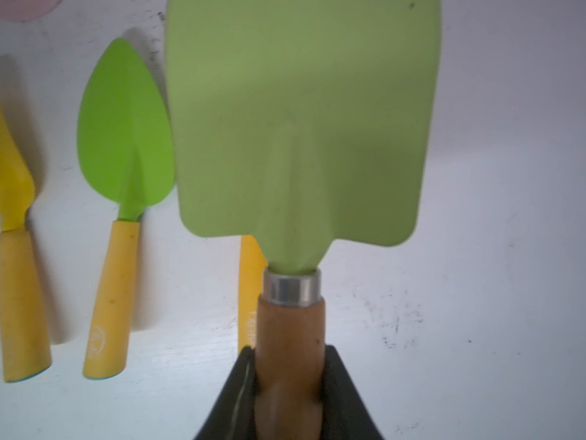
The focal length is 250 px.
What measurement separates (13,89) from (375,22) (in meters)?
0.26

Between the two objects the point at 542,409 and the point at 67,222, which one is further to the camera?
the point at 542,409

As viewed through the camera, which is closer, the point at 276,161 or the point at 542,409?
the point at 276,161

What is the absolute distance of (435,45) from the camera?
2.67 inches

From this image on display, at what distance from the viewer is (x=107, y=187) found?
177 mm

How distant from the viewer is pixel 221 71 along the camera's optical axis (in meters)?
0.07

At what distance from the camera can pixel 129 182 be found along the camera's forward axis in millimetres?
175

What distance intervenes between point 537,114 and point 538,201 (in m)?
0.06

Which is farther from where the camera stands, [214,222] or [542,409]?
[542,409]

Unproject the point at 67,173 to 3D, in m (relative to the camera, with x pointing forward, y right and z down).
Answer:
(0.181, -0.175, -0.034)

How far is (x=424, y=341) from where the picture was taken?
20.3 cm

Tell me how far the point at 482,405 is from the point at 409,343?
0.08 meters

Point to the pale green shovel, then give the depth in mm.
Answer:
(301, 126), 72 mm

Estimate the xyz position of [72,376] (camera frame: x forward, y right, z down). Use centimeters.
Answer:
(20.2, -19.1, 12.6)

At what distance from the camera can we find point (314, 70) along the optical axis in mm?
69

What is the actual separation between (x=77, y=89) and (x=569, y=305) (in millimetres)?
401

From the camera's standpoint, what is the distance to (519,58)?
179mm

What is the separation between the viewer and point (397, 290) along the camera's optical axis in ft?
0.65
